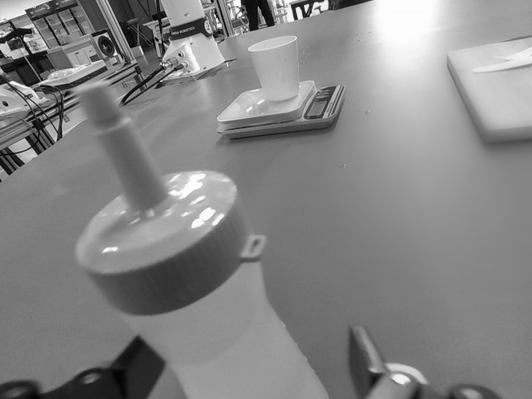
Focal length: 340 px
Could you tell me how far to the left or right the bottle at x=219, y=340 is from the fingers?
left 1.2 cm
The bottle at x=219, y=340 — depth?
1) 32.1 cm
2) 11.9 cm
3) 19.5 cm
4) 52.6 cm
2) 11.9 cm
